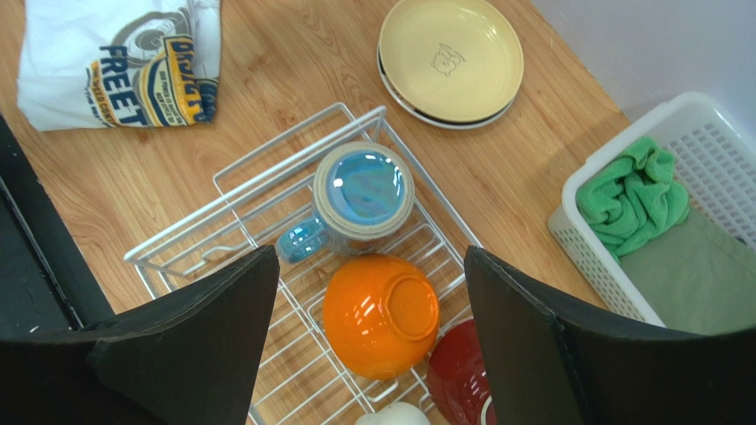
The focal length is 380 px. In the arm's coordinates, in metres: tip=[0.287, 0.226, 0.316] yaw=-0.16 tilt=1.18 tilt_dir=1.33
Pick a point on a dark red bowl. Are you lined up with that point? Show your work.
Dark red bowl: pixel (458, 381)
Spot straight below the gripper: (333, 293)
Offset right in the image ≈ 0.106 m
Offset up in the image ≈ -0.073 m
Image right, in the arm's axes = (cos(yaw), sin(yaw)) = (cos(-0.16), sin(-0.16)) = (0.987, -0.159)
Image up, in the arm's axes = (-sin(yaw), cos(yaw)) = (0.159, 0.987)
Move = offset right × image right + offset up × image up = 0.106 × (0.987, -0.159) + (-0.073) × (0.159, 0.987) = (0.093, -0.089) m
New position = tip + move = (0.287, 0.226) + (0.093, -0.089) = (0.380, 0.137) m
Length of the move = √(0.093² + (-0.089)²) = 0.129 m
Lined up (within 0.02 m)? 0.129 ≥ 0.02, so no
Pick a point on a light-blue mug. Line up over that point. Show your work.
Light-blue mug: pixel (363, 185)
Spot straight below the gripper: (333, 293)
Offset right in the image ≈ 0.018 m
Offset up in the image ≈ 0.083 m
Image right, in the arm's axes = (cos(yaw), sin(yaw)) = (cos(-0.16), sin(-0.16)) = (0.987, -0.159)
Image up, in the arm's axes = (-sin(yaw), cos(yaw)) = (0.159, 0.987)
Move = offset right × image right + offset up × image up = 0.018 × (0.987, -0.159) + 0.083 × (0.159, 0.987) = (0.031, 0.079) m
New position = tip + move = (0.287, 0.226) + (0.031, 0.079) = (0.318, 0.305) m
Length of the move = √(0.031² + 0.079²) = 0.085 m
Lined up before moving (within 0.02 m)? 0.085 ≥ 0.02, so no
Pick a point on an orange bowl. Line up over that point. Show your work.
Orange bowl: pixel (381, 317)
Spot straight below the gripper: (333, 293)
Offset right in the image ≈ 0.037 m
Offset up in the image ≈ -0.020 m
Image right, in the arm's axes = (cos(yaw), sin(yaw)) = (cos(-0.16), sin(-0.16)) = (0.987, -0.159)
Image up, in the arm's axes = (-sin(yaw), cos(yaw)) = (0.159, 0.987)
Move = offset right × image right + offset up × image up = 0.037 × (0.987, -0.159) + (-0.020) × (0.159, 0.987) = (0.033, -0.026) m
New position = tip + move = (0.287, 0.226) + (0.033, -0.026) = (0.320, 0.200) m
Length of the move = √(0.033² + (-0.026)²) = 0.042 m
Lined up before moving (within 0.02 m)? 0.042 ≥ 0.02, so no
